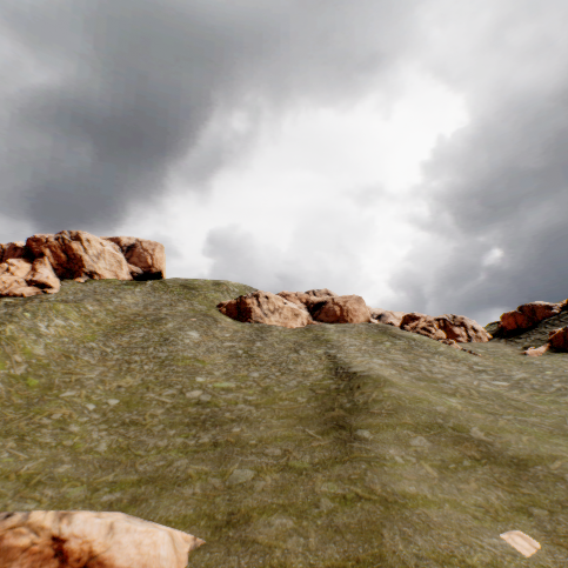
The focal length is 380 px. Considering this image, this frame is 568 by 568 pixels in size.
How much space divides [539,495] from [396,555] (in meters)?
7.05

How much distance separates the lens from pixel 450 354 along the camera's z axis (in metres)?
40.0

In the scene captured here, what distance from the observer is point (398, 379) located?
91.3 feet

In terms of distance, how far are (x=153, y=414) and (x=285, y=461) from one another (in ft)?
38.4

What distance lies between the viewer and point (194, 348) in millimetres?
40973

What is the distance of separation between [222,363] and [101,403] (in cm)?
1203

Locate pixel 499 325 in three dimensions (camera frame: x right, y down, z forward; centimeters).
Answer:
(3551, 698, 6120)

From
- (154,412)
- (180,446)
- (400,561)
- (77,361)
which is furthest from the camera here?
(77,361)

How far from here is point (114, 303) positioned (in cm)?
5864

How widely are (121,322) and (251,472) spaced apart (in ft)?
126

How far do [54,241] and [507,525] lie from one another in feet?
265

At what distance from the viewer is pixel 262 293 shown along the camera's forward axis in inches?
2535

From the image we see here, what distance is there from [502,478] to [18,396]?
2938 cm

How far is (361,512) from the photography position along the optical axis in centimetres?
1287

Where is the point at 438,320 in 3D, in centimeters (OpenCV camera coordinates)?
(2331, 568, 5628)

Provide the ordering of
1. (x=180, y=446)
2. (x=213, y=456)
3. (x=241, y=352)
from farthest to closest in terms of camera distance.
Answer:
(x=241, y=352) → (x=180, y=446) → (x=213, y=456)

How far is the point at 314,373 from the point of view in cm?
3239

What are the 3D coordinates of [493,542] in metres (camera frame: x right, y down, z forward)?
(6.45, 7.99, 11.37)

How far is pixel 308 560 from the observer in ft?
36.0

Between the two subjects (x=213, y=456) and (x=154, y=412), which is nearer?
(x=213, y=456)

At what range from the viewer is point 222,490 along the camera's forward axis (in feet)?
51.4

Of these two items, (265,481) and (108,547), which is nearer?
(108,547)

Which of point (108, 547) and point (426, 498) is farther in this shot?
point (426, 498)
